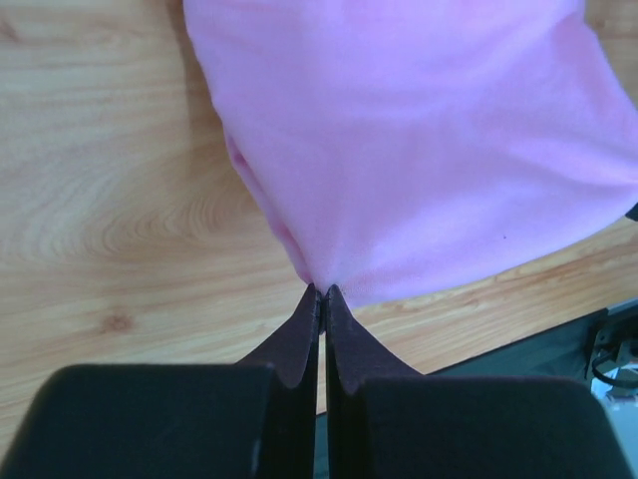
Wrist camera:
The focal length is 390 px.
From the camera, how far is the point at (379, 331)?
Somewhere near 11.4 in.
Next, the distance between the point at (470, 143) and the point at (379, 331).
It's about 5.9 in.
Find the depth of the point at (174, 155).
The camera is 7.6 in from the point at (174, 155).
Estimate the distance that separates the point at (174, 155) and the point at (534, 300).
Looks like 12.7 in.
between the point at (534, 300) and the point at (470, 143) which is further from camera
The point at (534, 300) is further away.
